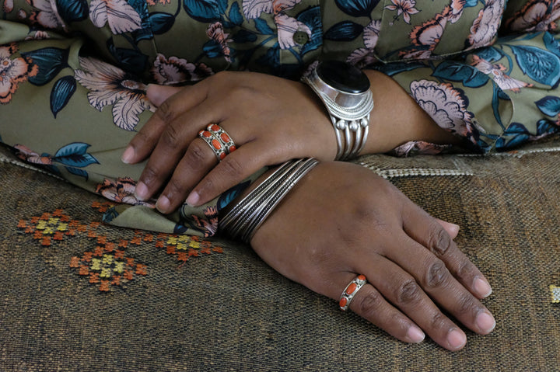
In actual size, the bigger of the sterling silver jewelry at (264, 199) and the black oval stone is the sterling silver jewelry.
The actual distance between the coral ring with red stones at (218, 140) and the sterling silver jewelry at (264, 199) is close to 4.8 centimeters.
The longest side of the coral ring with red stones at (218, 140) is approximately 2.1 centimeters.
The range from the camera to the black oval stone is 49.2 centimeters.
